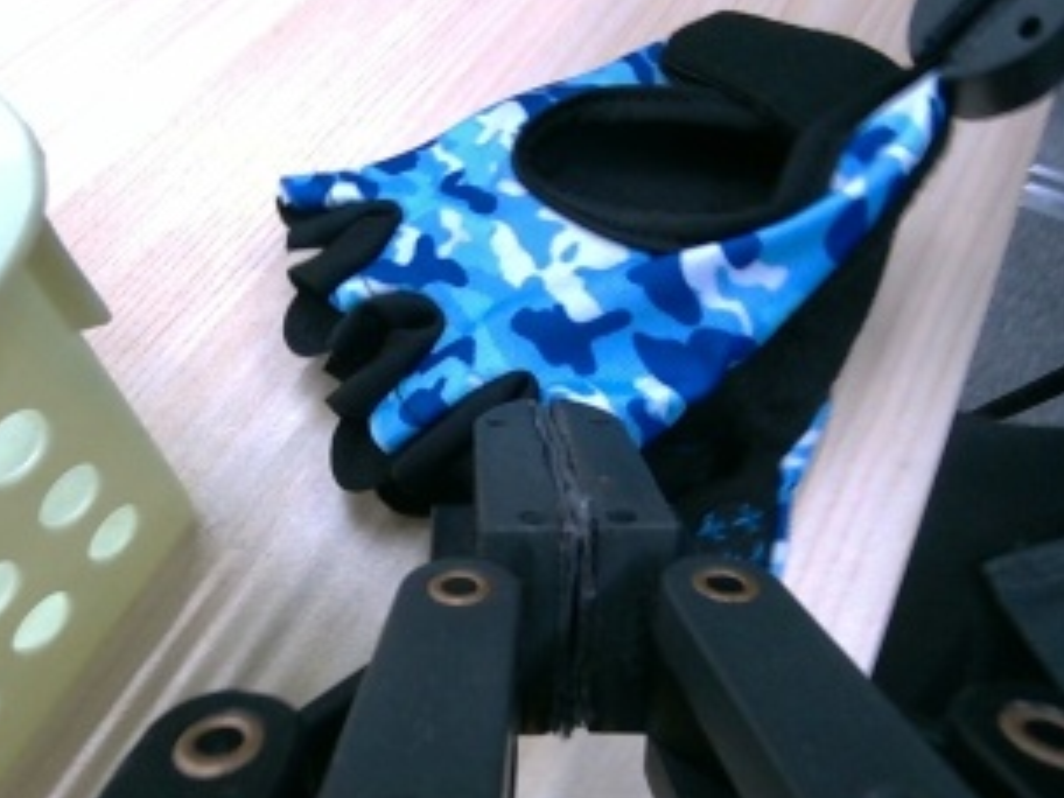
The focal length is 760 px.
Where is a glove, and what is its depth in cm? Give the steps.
Position in the image: (572, 257)
Endpoints: (327, 364), (939, 131)
Size in pixels = sqrt((939 - 327)**2 + (364 - 131)**2) = 655 px
Physical size ~ 10.6 cm
Depth = focal length * physical size / size in pixels = 760 * 10.6 / 655 = 12.3 cm
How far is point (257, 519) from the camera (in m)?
0.137
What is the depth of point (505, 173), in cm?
13.6
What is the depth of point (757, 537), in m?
0.115
